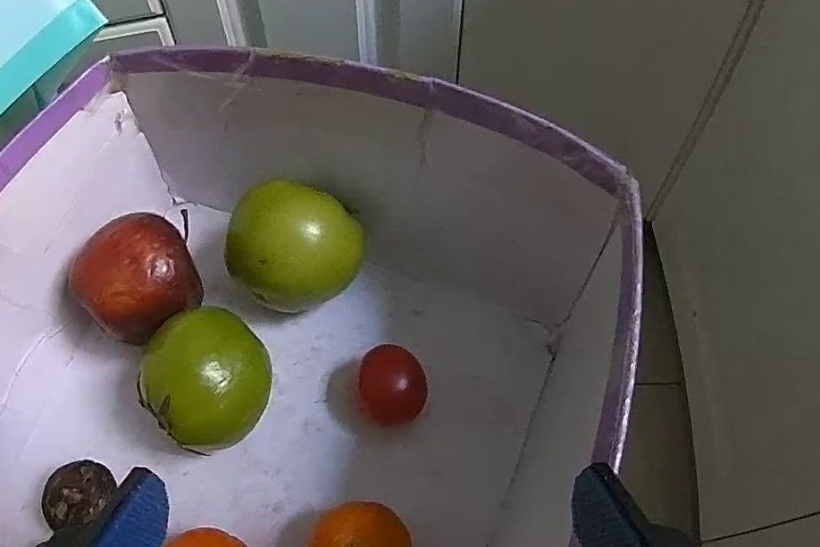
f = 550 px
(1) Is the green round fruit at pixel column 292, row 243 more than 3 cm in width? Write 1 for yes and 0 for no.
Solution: 1
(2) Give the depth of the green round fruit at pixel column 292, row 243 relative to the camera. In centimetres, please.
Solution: 23.2 cm.
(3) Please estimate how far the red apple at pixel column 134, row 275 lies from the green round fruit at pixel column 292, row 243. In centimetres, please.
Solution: 7.0 cm.
